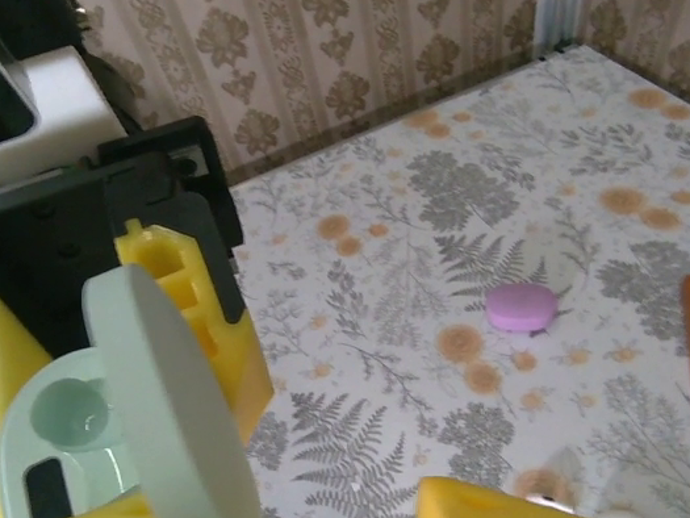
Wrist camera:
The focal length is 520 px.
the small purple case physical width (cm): 5.9
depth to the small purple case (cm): 45.1
